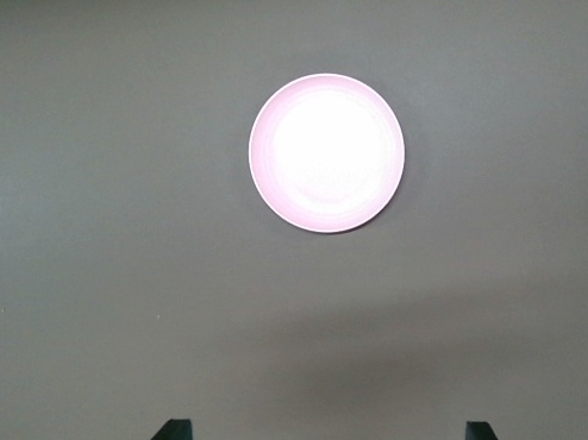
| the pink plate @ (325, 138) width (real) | 20 centimeters |
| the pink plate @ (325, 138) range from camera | 59 centimeters |
